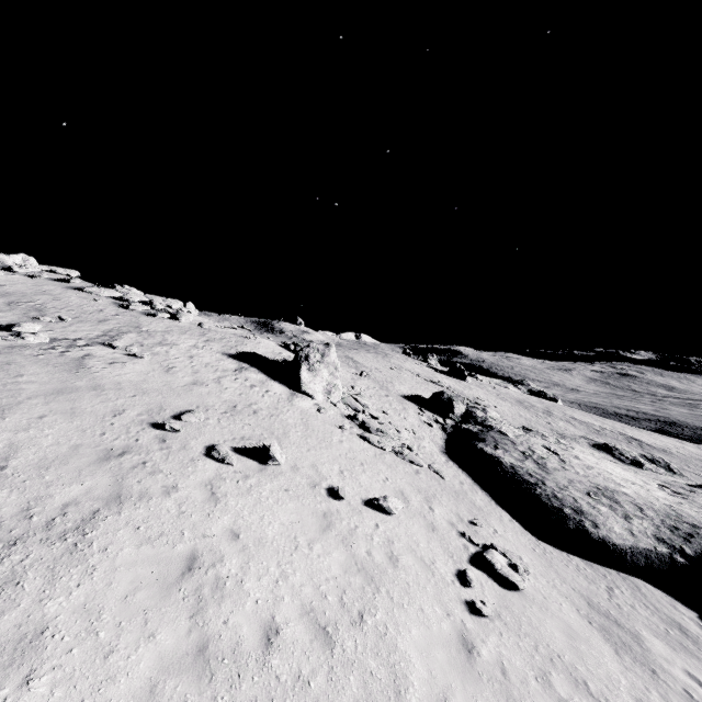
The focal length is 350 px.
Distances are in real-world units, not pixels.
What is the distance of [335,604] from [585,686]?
5.66 metres

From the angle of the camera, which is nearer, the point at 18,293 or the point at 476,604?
the point at 476,604

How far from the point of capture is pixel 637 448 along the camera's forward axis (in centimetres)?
4044

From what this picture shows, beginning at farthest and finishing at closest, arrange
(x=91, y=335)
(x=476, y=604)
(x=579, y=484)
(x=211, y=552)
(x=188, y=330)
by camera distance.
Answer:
(x=188, y=330) > (x=579, y=484) > (x=91, y=335) > (x=476, y=604) > (x=211, y=552)

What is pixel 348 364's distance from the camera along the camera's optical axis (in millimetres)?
35219

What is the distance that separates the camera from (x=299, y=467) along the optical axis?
1215 cm

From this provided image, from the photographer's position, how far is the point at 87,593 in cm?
573

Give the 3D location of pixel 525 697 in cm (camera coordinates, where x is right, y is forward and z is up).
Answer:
(336, 675, -666)

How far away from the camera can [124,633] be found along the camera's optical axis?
5359 mm

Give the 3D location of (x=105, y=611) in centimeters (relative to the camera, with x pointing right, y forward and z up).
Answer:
(-389, 557, -413)

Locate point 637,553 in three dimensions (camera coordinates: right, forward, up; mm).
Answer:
(11632, 14234, -8207)

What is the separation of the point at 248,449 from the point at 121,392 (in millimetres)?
5202

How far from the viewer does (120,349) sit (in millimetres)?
16500

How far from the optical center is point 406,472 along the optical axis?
15.6 m

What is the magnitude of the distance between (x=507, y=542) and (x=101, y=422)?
1437 centimetres

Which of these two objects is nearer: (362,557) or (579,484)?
(362,557)

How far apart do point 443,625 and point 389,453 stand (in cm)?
915

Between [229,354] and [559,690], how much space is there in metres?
18.9

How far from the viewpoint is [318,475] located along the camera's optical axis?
12.2m

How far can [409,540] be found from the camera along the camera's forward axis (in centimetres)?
1054

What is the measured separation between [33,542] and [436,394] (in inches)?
1084

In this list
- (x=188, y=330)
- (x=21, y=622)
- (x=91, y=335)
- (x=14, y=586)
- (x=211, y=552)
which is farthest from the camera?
(x=188, y=330)

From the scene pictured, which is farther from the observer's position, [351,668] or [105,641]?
[351,668]
